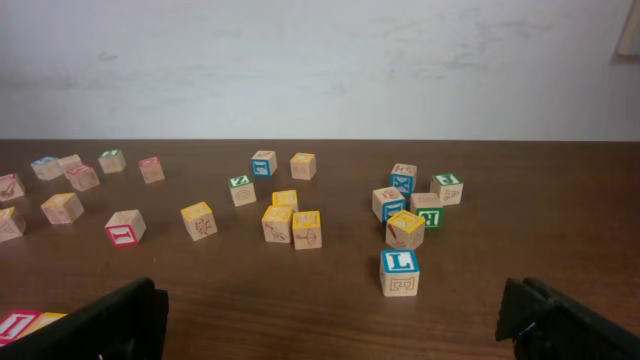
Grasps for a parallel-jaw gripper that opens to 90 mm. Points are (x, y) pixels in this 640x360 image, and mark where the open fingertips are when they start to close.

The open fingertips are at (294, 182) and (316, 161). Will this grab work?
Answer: Yes

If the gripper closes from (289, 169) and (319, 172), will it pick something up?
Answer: Yes

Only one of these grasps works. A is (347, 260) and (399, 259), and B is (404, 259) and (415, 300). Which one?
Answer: B

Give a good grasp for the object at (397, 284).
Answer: [[370, 279], [426, 278]]

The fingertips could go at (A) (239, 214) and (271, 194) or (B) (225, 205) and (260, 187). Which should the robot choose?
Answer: B

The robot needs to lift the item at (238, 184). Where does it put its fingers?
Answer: [[221, 205], [259, 185]]

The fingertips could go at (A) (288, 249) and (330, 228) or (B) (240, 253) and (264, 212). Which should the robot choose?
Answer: A

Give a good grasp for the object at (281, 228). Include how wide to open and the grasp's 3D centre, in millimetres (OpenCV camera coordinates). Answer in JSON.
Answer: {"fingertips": [[261, 226], [331, 232]], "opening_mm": 87, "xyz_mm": [-26, 60, 386]}

